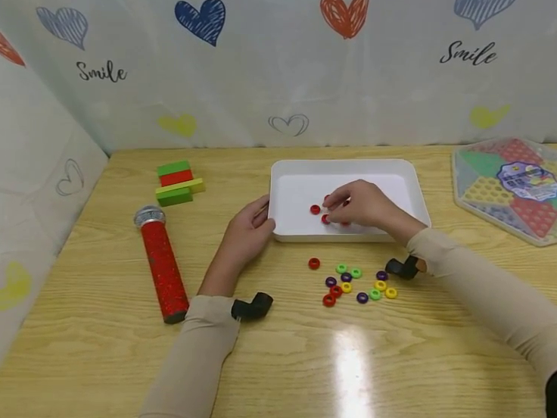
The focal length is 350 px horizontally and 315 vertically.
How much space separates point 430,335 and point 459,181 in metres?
0.326

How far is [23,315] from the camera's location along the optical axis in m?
0.542

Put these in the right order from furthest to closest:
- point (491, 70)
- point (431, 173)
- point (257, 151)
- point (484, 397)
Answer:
1. point (257, 151)
2. point (431, 173)
3. point (491, 70)
4. point (484, 397)

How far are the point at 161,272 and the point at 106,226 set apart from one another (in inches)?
7.54

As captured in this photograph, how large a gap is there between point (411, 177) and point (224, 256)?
369mm

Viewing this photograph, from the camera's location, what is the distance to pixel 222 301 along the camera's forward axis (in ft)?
1.588

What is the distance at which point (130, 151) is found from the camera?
0.773 m

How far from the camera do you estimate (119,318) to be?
54.9 cm

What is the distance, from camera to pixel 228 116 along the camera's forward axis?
0.687m

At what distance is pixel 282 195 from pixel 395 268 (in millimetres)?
246

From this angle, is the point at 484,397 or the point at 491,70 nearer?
the point at 484,397

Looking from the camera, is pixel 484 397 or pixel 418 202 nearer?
pixel 484 397

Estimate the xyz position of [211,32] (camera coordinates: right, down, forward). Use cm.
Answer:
(-10.3, -29.9, 51.7)

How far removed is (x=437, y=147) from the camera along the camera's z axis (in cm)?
75.8

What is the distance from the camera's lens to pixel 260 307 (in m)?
0.515

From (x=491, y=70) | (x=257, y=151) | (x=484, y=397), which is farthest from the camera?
(x=257, y=151)

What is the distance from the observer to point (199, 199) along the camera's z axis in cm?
68.4

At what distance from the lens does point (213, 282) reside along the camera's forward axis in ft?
1.658

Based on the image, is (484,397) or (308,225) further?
(308,225)

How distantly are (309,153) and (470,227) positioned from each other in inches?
13.73

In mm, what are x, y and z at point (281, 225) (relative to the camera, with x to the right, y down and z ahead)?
(6, 31, 629)

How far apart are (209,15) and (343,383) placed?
1.945ft

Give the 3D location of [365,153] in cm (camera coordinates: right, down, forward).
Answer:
(18.6, -13.3, 74.0)
